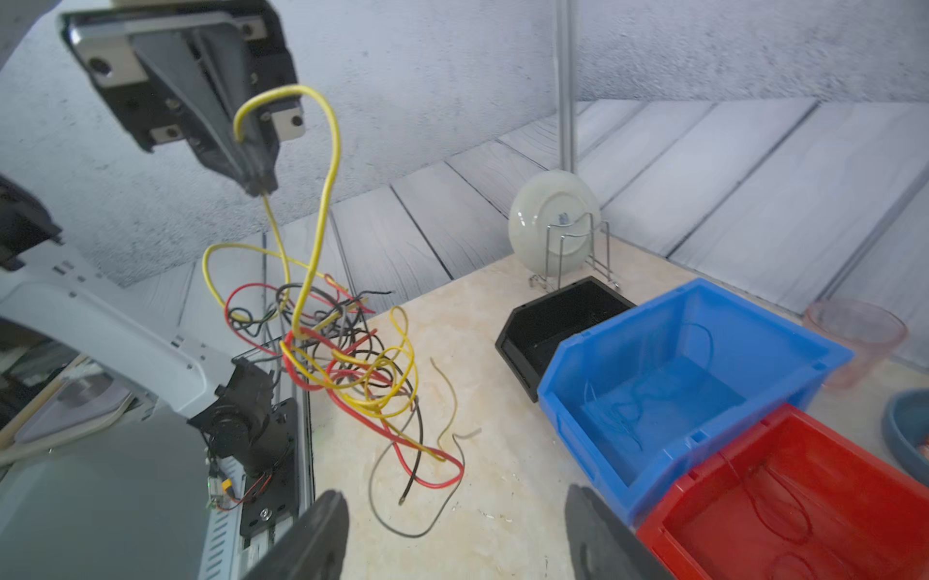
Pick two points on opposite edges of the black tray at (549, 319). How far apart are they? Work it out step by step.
True span ≈ 18.1 cm
Edges: (511, 369), (601, 281)
Apparent span = sqrt((601 - 511)^2 + (369 - 281)^2) = 126 px
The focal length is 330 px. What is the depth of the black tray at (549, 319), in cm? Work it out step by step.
Distance = focal length * true span / apparent span = 330 * 18.1 / 126 = 47.4 cm
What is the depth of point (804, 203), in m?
0.422
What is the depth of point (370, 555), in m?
0.354
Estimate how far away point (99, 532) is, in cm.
44.8
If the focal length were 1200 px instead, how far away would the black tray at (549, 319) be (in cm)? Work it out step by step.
Distance = focal length * true span / apparent span = 1200 * 18.1 / 126 = 172.4 cm
